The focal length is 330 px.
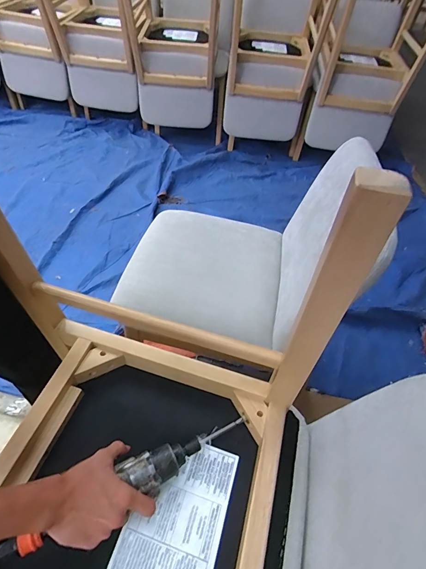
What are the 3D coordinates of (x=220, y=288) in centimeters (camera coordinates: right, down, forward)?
(1.9, 0.8, 80.3)

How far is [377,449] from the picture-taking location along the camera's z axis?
40.0 centimetres

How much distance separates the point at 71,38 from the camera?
7.229ft

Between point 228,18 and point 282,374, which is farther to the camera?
point 228,18

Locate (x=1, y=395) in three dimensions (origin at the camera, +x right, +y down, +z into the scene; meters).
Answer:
(-0.698, 0.364, 1.076)

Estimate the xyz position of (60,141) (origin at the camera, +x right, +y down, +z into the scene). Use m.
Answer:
(-1.130, -1.065, 2.390)

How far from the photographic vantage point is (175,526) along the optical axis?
0.448 meters

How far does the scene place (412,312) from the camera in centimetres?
141.9

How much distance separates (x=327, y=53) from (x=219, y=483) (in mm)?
2555

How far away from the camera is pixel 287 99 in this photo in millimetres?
2056

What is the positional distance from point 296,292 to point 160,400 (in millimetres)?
366

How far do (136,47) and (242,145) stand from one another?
962 mm

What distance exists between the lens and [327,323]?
413mm

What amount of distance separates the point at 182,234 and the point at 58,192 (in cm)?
138.9

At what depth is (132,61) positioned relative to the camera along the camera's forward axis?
6.951ft

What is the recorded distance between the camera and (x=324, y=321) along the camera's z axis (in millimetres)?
415

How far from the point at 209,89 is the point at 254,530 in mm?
2326

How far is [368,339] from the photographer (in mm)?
1408

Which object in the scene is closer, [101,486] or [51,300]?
[101,486]

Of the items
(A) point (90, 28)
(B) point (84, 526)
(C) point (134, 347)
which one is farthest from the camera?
(A) point (90, 28)

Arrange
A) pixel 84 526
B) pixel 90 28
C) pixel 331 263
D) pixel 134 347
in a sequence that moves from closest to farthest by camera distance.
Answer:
pixel 331 263
pixel 84 526
pixel 134 347
pixel 90 28

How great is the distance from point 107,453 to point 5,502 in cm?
12.6

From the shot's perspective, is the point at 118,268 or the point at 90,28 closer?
the point at 118,268
